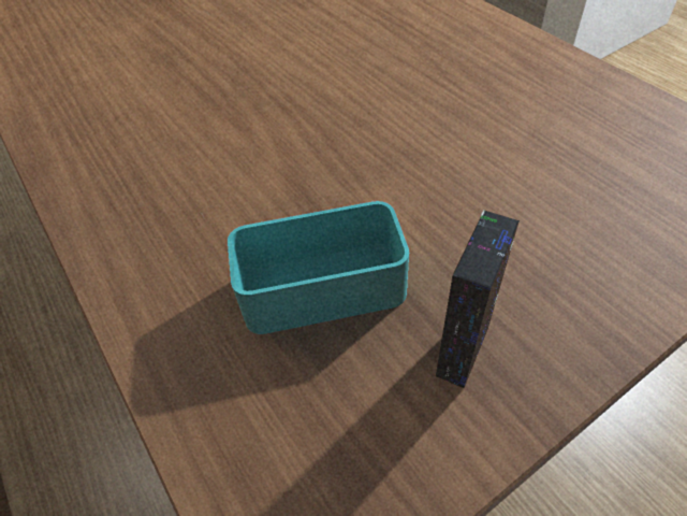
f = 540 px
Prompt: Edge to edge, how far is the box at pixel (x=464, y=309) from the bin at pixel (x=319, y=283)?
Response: 48 millimetres.

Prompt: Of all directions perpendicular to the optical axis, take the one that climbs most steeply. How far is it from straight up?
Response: 51°.

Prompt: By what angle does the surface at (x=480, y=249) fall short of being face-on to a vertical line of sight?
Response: 0°.

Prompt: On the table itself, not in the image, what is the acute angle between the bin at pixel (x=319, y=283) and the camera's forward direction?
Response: 82°.

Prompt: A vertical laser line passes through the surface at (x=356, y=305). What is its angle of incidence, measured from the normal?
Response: 90°.

